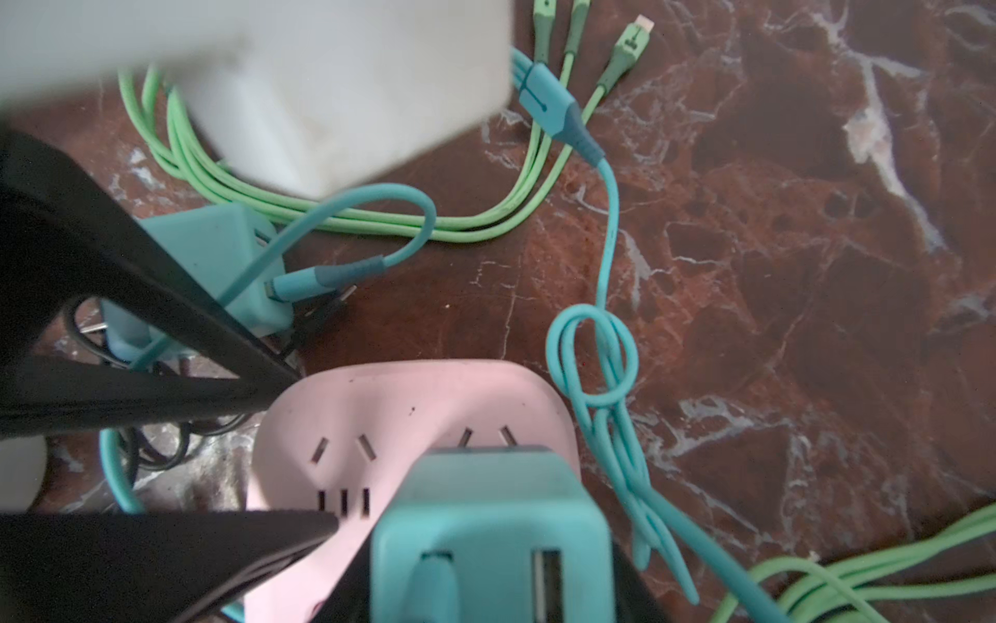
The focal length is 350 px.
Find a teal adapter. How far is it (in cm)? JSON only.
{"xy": [493, 546], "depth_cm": 5.7}
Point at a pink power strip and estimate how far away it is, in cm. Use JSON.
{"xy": [347, 429], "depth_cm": 10.3}
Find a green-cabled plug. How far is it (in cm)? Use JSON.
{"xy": [634, 40], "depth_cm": 14.6}
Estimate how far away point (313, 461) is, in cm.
10.2
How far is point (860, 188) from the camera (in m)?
0.151
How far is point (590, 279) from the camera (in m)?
0.142
